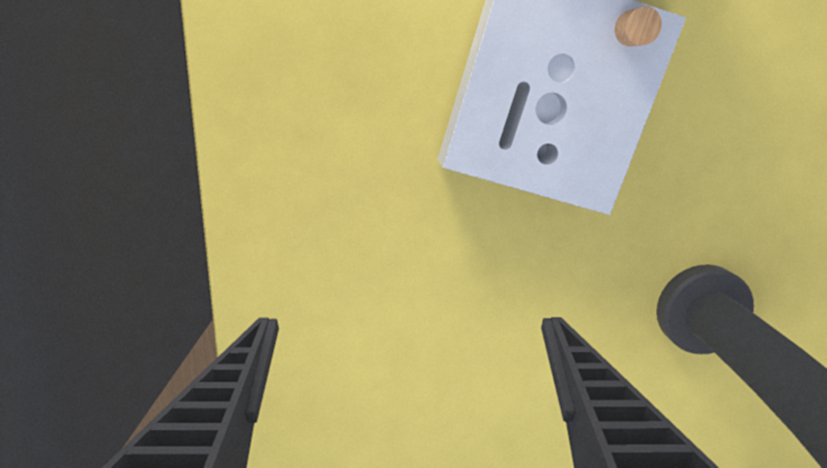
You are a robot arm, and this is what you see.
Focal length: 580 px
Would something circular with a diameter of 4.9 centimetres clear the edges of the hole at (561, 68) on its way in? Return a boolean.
false
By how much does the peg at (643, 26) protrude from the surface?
2.2 centimetres
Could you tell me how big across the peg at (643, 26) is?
2.8 centimetres
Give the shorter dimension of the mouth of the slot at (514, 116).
1.1 centimetres
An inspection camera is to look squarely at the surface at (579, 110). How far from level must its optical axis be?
90 degrees
